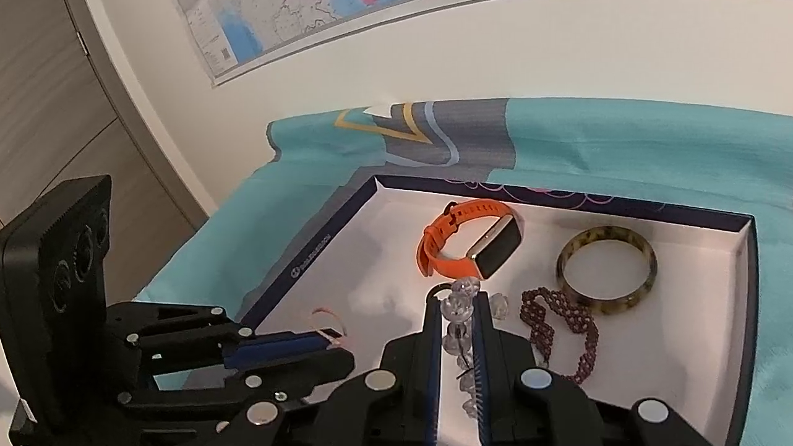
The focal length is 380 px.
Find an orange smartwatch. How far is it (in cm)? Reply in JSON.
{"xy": [501, 239], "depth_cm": 23.8}
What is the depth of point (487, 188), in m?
0.268
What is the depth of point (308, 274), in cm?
28.0
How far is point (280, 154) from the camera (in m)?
0.576
